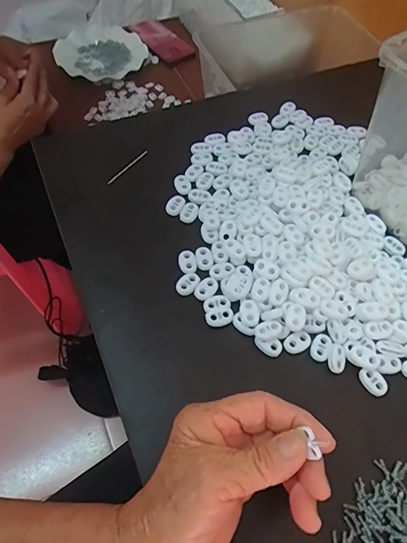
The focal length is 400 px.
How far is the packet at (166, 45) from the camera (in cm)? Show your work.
Edge pixels: (138, 23), (185, 59)
True span ≈ 13.1 cm
Apparent span = sqrt((185 - 138)^2 + (59 - 23)^2) = 59 px
Distance from the camera = focal length * true span / apparent span = 400 * 13.1 / 59 = 88.8 cm
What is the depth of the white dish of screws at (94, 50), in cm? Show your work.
Edge pixels: (53, 58), (148, 48)
True span ≈ 20.2 cm
Apparent span = sqrt((148 - 53)^2 + (58 - 48)^2) = 96 px
Distance from the camera = focal length * true span / apparent span = 400 * 20.2 / 96 = 84.2 cm
